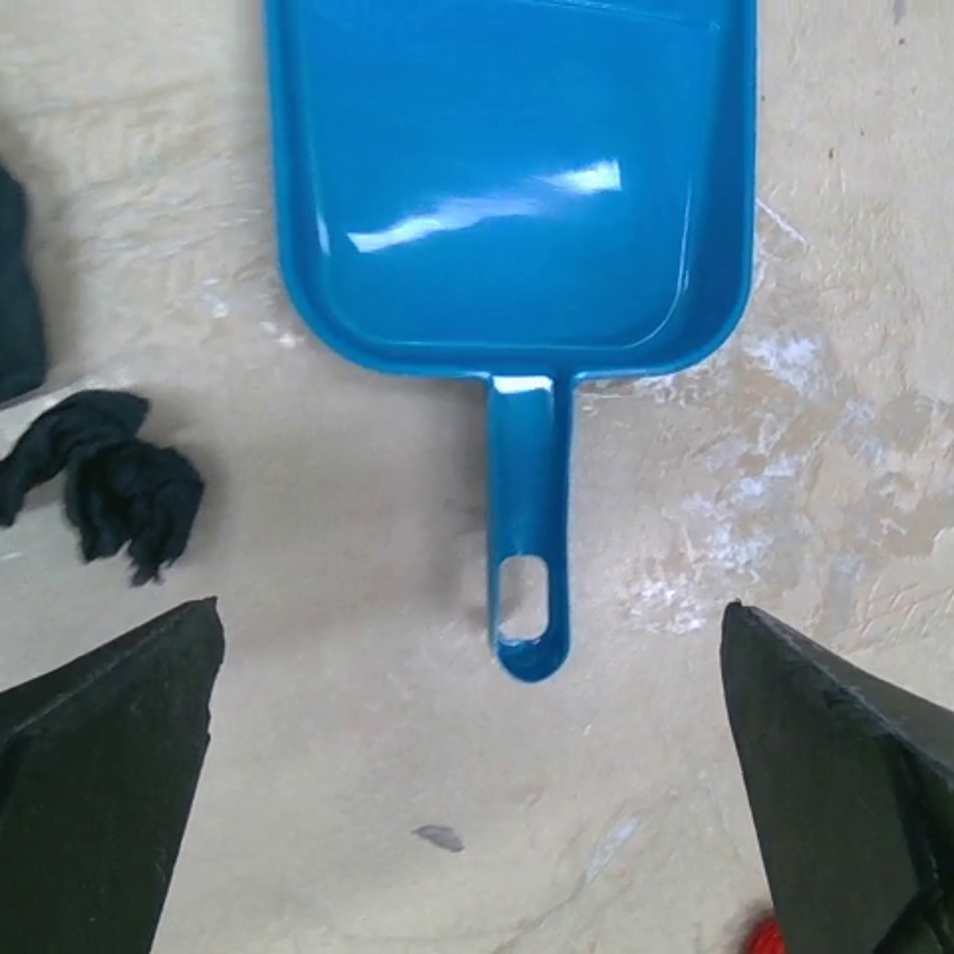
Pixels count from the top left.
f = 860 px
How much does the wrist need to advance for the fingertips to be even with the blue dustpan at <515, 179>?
0.123 m
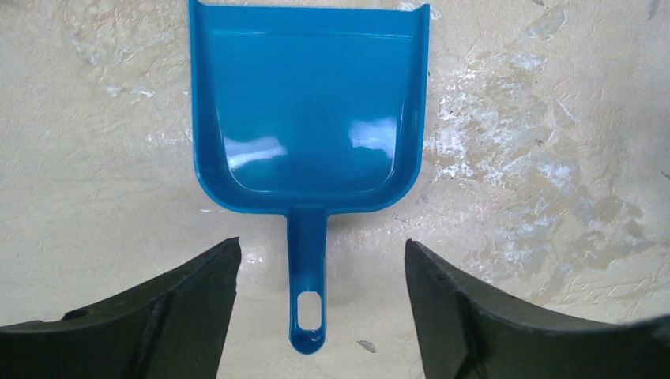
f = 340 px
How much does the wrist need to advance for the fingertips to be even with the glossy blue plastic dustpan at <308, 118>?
0.081 m
